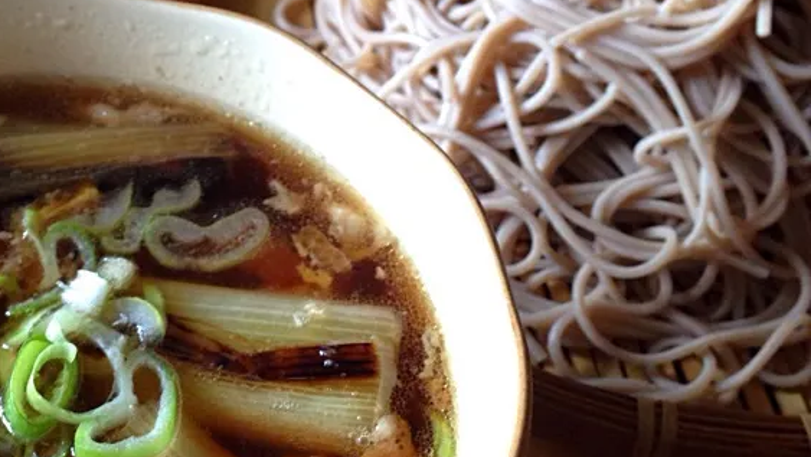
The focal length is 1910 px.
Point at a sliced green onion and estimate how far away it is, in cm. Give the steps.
Pixel: (206, 240)
Edge pixels: (146, 245), (270, 234)
Apparent size = √((270 − 146)² + (245 − 234)²) = 124 px
Physical size ≈ 2.0 cm
Depth = focal length × physical size ÷ apparent size = 1910 × 2.0 ÷ 124 = 30.8 cm
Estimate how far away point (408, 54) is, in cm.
40.2
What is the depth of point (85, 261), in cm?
29.1
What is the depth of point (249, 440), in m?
0.278
